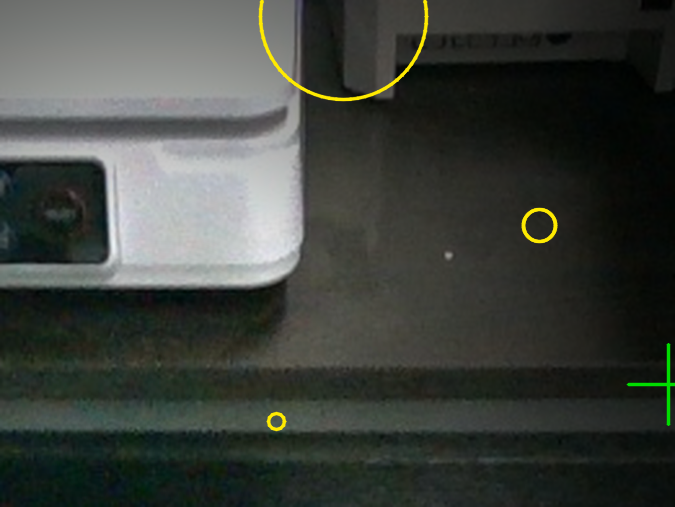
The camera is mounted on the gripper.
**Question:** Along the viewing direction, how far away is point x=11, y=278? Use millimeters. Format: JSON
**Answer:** {"answer_mm": 344}

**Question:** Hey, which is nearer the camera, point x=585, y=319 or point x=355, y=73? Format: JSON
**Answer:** {"answer": "point x=585, y=319"}

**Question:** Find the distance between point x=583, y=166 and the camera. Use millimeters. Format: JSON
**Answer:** {"answer_mm": 474}

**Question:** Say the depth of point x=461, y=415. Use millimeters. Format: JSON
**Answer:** {"answer_mm": 367}

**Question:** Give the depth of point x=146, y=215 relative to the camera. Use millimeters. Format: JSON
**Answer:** {"answer_mm": 340}

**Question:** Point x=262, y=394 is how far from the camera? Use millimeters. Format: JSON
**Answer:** {"answer_mm": 357}

